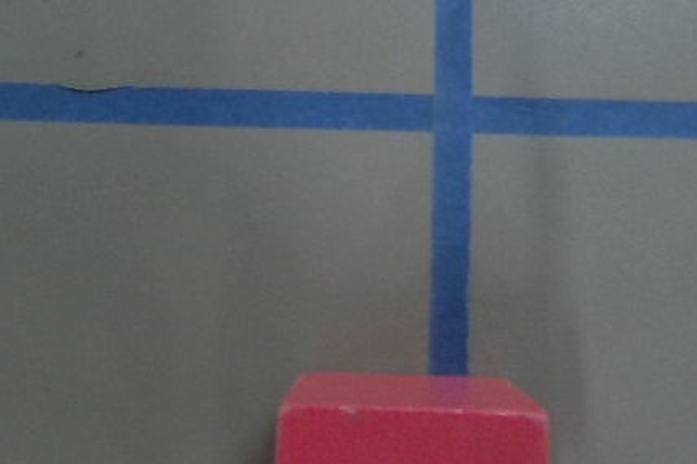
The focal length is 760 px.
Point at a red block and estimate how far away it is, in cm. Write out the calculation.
Position in the image: (383, 453)
Edges: (277, 453), (547, 453)
Apparent span = 547 - 277 = 270 px
True span ≈ 5.2 cm
Distance = focal length × true span / apparent span = 760 × 5.2 / 270 = 14.6 cm
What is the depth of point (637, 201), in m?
0.203
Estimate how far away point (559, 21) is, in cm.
21.0
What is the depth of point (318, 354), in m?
0.195
